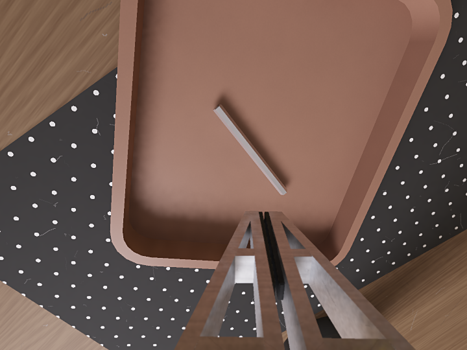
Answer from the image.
[INFO] the tray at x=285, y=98 lateral displacement from the fingertips (mm): 19 to the right
[INFO] the driver bit lateral displacement from the fingertips (mm): 2 to the left
[INFO] forward distance from the gripper tips along the gripper's pointing direction to the surface at x=162, y=116 (mm): 69
[INFO] end effector lateral offset to the surface at x=60, y=75 (mm): 101 to the left
[INFO] remaining TCP advance to the surface at x=60, y=75 (mm): 63
[INFO] the surface at x=162, y=116 left or right of hand: left
[INFO] EE vertical move in image to aim at the tray: up
